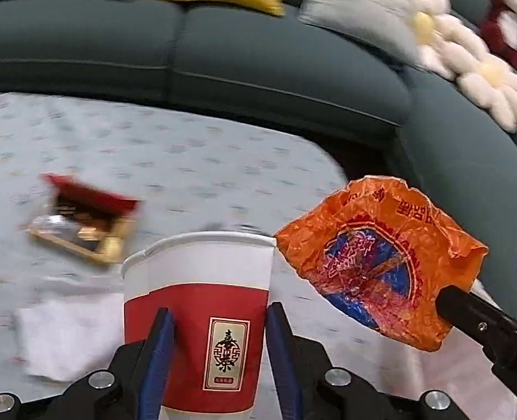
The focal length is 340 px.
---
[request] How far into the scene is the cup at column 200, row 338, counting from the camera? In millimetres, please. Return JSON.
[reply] {"result_mm": 115}
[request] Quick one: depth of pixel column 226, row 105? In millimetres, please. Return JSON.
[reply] {"result_mm": 878}
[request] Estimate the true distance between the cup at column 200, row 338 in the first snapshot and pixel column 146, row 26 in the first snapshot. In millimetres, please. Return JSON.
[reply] {"result_mm": 839}
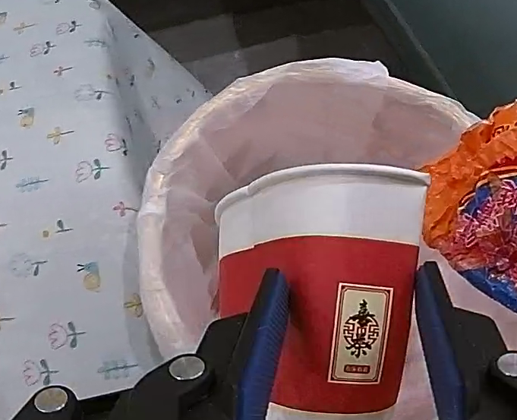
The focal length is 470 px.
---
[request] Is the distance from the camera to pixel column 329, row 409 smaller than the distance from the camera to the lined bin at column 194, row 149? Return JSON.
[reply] {"result": true}
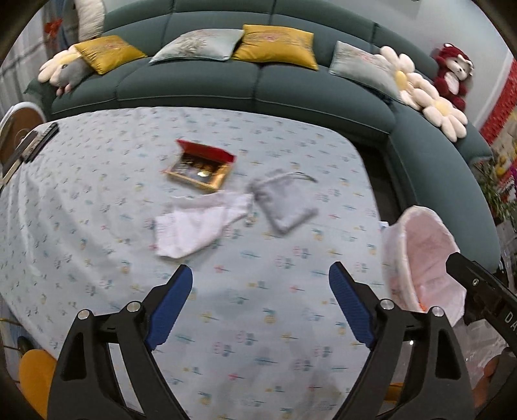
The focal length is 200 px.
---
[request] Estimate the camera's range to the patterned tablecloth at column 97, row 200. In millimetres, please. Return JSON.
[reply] {"result_mm": 258}
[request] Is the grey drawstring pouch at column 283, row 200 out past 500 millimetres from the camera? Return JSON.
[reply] {"result": false}
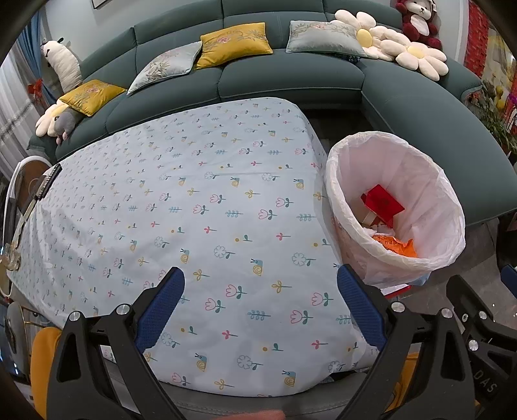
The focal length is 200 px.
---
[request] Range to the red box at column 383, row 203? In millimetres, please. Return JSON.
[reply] {"result_mm": 383}
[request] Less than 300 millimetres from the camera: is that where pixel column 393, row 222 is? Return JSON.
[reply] {"result": false}
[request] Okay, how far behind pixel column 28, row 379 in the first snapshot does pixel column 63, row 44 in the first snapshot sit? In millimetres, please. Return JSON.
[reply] {"result_mm": 461}
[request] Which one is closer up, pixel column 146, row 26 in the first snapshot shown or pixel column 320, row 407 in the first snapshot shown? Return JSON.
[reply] {"result": "pixel column 320, row 407 in the first snapshot shown"}
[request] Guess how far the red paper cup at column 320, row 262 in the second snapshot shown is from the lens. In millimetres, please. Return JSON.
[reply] {"result_mm": 124}
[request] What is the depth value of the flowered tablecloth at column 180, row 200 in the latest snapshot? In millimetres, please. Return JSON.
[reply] {"result_mm": 299}
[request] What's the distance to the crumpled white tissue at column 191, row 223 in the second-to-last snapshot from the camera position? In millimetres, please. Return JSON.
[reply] {"result_mm": 265}
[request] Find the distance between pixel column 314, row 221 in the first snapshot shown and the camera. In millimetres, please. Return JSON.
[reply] {"result_mm": 221}
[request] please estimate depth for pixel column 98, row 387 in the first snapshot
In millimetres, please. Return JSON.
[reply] {"result_mm": 69}
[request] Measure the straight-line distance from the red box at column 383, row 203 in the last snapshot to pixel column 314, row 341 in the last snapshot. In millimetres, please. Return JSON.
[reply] {"result_mm": 340}
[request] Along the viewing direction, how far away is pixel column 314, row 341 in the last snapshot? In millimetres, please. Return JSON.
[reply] {"result_mm": 172}
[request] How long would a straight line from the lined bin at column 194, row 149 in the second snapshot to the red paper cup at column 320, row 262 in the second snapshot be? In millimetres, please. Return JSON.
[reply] {"result_mm": 178}
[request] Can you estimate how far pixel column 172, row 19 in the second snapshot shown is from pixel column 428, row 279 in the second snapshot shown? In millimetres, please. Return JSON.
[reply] {"result_mm": 991}
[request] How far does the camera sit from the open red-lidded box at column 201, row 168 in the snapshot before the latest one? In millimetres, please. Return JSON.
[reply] {"result_mm": 304}
